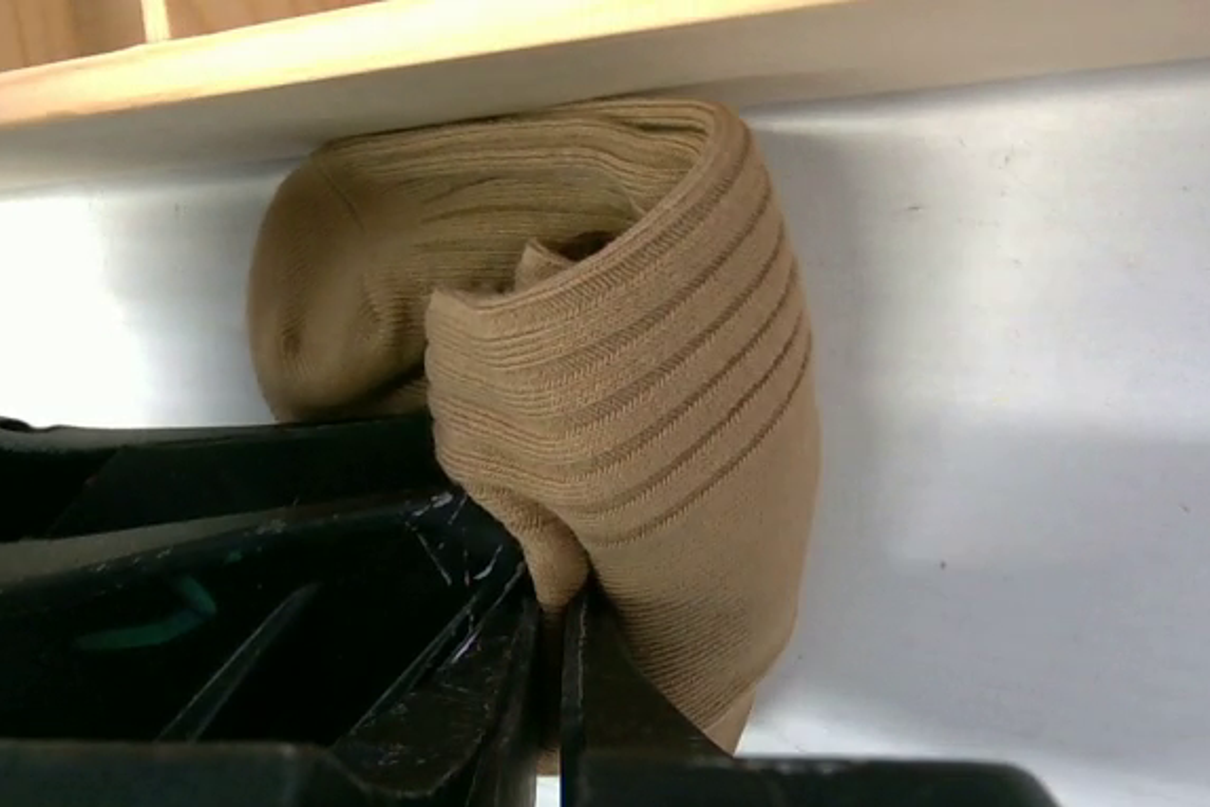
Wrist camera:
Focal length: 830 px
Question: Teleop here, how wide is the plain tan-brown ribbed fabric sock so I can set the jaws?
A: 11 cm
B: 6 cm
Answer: B

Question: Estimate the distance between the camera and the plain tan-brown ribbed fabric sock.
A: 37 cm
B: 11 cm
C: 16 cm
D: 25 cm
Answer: B

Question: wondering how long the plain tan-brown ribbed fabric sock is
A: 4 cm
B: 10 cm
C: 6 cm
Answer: B

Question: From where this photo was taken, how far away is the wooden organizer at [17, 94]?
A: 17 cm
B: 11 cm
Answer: B

